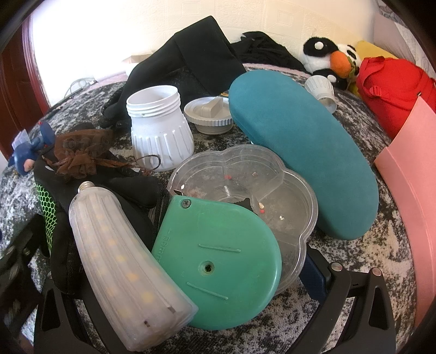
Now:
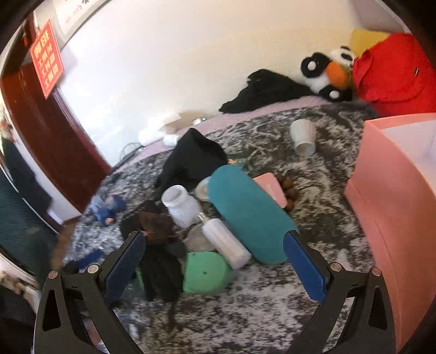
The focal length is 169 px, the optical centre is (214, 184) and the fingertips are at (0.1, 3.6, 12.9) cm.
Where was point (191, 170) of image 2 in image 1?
[188, 76]
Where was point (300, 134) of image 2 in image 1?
[323, 89]
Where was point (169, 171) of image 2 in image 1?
[149, 68]
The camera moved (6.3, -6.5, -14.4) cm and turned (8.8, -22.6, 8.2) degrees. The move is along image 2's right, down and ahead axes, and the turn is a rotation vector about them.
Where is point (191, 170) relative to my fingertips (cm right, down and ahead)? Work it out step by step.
In image 1: (188, 76)
Lens distortion: too large to triangulate
Estimated depth: about 32.7 cm
Right of the camera = (x - centre x) * depth / focal length = (191 - 214) * 32.7 / 169 = -4.5 cm
Down from the camera = (y - centre y) * depth / focal length = (170 - 184) * 32.7 / 169 = -2.7 cm
From the fingertips = (right, down, depth) - fingertips = (-4.5, -2.7, 32.7) - (0.1, 3.6, 12.9) = (-4.6, -6.3, 19.8) cm
Between the fingers? no
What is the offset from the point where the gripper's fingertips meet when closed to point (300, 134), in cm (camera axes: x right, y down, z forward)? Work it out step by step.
In image 1: (323, 89)
Lens distortion: too large to triangulate
Estimated depth: about 28.9 cm
Right of the camera: about 16.8 cm
Down from the camera: about -9.8 cm
From the fingertips = (right, down, depth) - fingertips = (16.8, -9.8, 28.9) - (0.1, 3.6, 12.9) = (16.7, -13.4, 16.0) cm
Between the fingers? no
